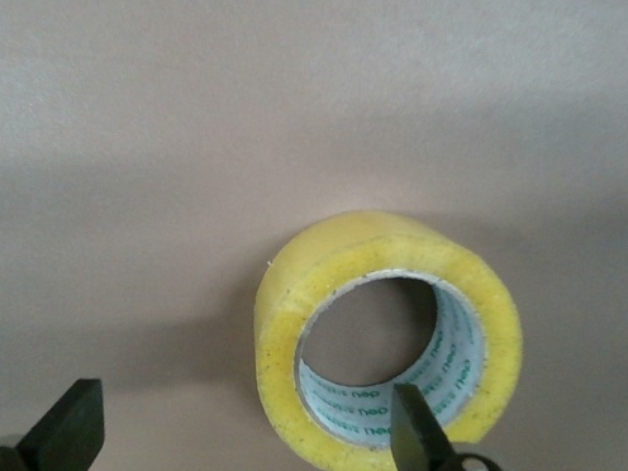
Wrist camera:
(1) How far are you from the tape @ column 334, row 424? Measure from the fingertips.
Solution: around 5.6 centimetres
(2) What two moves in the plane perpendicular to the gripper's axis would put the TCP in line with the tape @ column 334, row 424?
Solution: 3.4 centimetres to the right and 2.5 centimetres down
